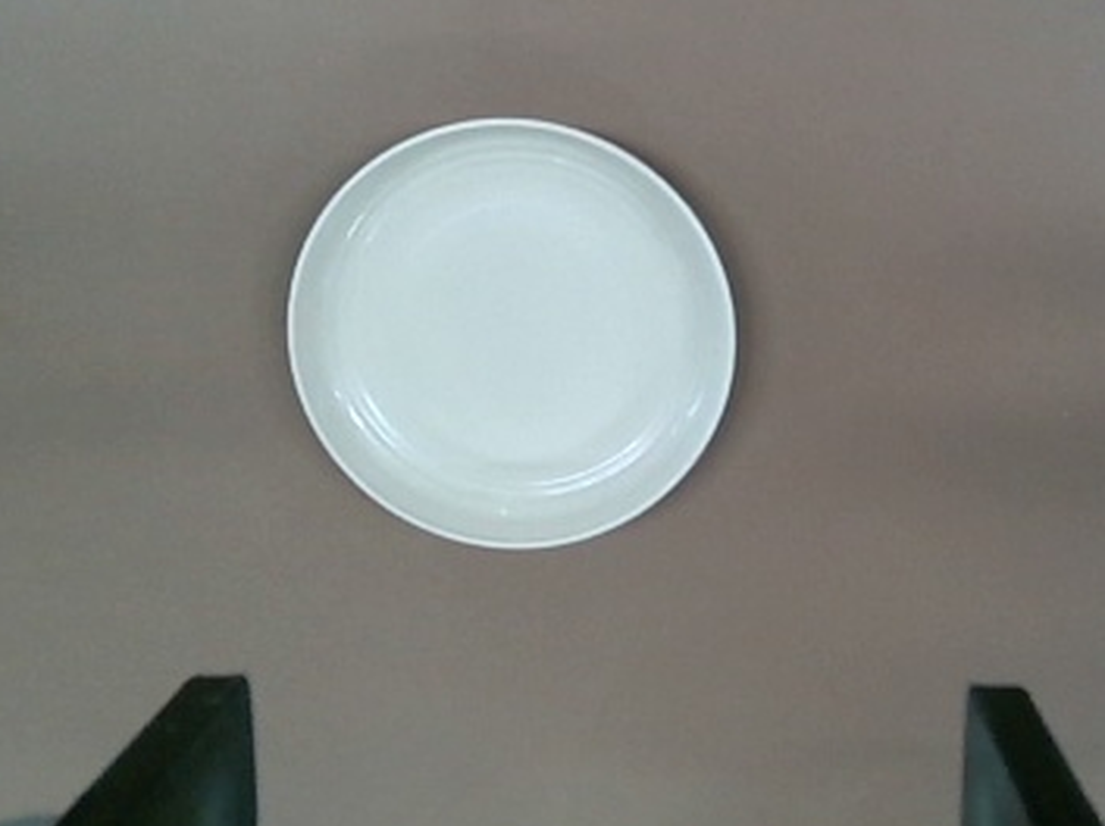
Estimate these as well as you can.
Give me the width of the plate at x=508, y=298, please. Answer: 199 mm
